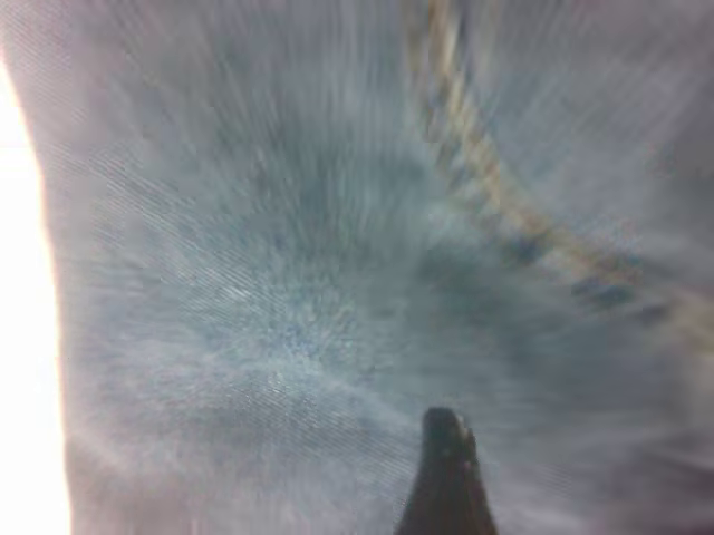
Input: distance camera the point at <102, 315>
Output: 0.207 m
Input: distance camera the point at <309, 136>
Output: 0.177 m
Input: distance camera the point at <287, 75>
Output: 0.173 m
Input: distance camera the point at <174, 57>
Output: 0.177 m
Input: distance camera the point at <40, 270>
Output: 0.206 m
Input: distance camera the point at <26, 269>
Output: 0.207 m
